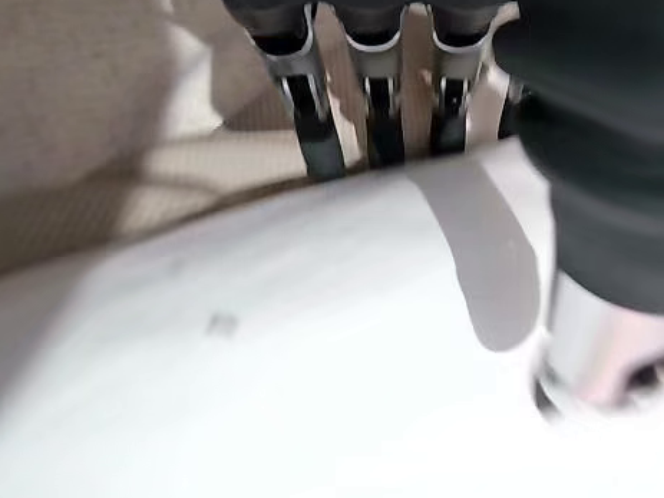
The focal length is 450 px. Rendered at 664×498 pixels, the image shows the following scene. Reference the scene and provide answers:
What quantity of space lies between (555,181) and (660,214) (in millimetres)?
14

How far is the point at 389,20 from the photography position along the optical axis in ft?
0.350

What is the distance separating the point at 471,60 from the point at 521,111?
0.063 meters

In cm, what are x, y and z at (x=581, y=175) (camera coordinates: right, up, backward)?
(3.4, 1.0, -5.7)

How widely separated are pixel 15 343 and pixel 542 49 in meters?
0.134

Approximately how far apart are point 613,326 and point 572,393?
28 millimetres

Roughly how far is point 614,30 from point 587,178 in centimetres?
1.9

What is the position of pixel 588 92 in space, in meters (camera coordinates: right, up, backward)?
(0.029, 0.018, -0.049)

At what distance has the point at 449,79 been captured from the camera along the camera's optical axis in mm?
128

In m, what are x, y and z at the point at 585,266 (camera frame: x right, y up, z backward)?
(0.043, -0.003, -0.071)

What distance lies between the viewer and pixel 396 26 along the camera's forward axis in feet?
0.365

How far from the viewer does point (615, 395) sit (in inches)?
3.44

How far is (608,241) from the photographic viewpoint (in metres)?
0.063

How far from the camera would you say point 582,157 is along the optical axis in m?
0.057

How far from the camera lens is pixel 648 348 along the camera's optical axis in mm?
76

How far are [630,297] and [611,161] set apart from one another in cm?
2.8

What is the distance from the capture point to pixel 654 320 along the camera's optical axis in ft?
0.230

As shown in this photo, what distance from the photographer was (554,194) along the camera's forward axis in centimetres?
6.5
